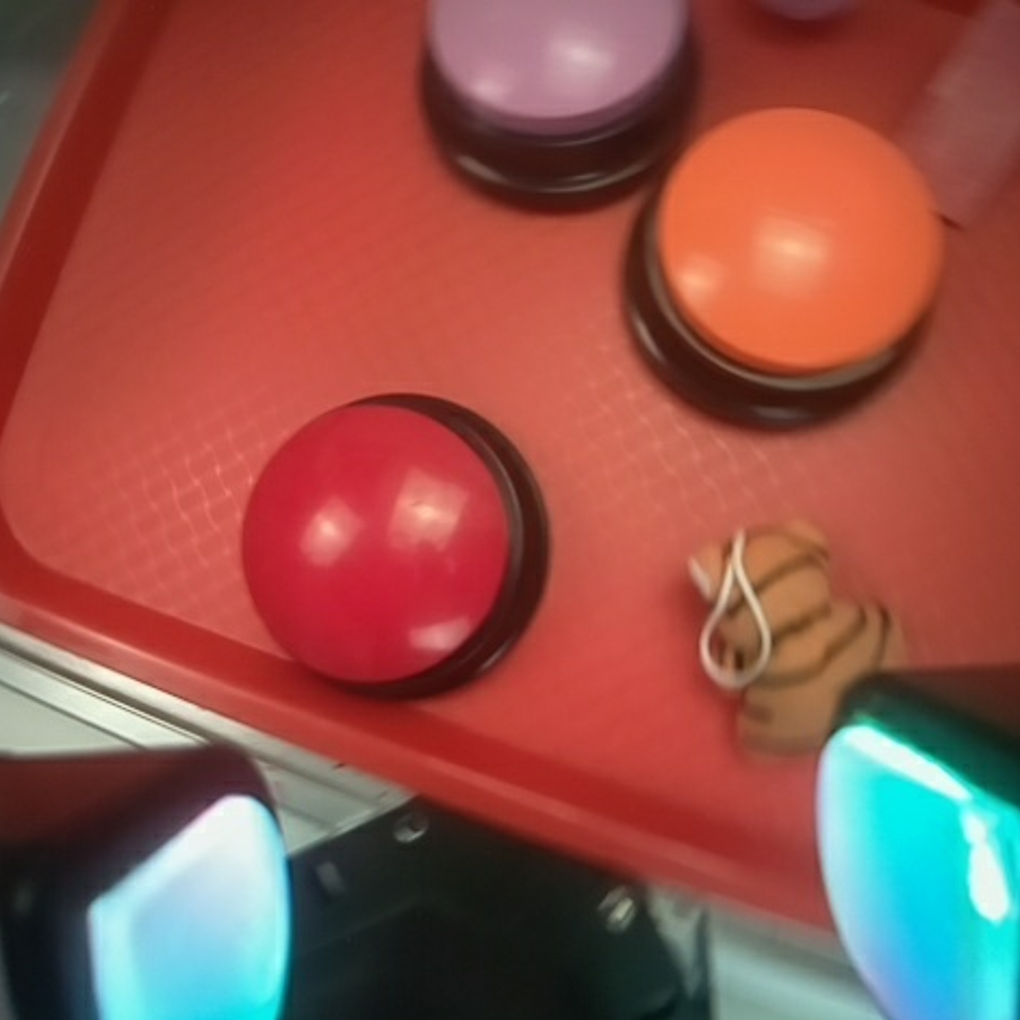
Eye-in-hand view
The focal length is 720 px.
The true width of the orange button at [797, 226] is 2.8 inches.
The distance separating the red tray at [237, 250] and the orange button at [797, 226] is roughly 6.7 inches.
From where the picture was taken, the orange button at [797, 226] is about 6.8 inches away.
